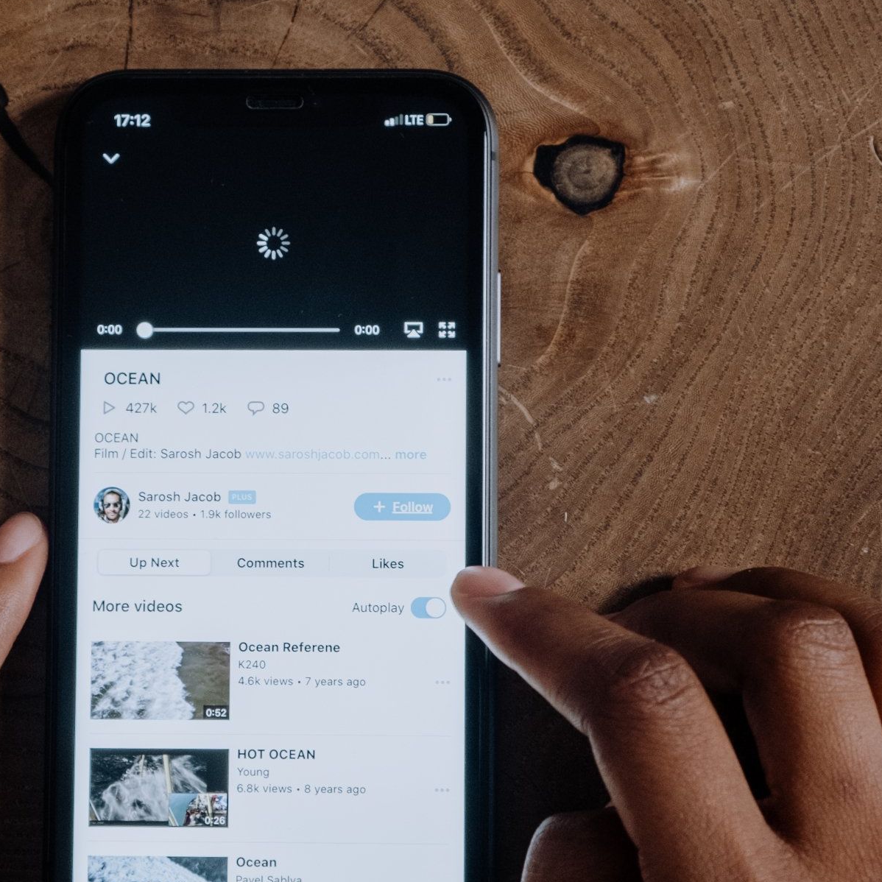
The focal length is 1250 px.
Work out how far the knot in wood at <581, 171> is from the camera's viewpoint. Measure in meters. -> Roughly 0.203 meters.
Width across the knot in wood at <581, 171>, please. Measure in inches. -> Probably around 0.6 inches.
